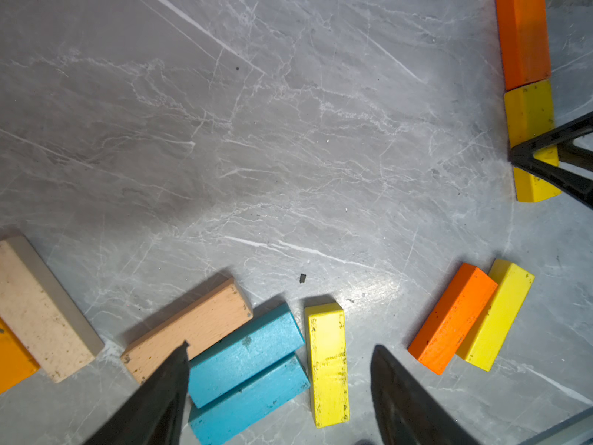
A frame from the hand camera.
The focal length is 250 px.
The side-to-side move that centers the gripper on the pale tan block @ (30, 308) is 157 mm left.
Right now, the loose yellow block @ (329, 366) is 122 mm from the gripper tips.
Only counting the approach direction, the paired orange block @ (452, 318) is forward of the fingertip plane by 90 mm.
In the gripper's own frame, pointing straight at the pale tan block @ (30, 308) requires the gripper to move down.
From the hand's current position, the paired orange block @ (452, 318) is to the right.
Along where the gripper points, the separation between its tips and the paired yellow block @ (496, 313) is 96 mm.
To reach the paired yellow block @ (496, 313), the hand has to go right.
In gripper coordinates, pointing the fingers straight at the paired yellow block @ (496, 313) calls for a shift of 187 mm right and 79 mm down.
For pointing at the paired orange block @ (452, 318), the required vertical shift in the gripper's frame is down.
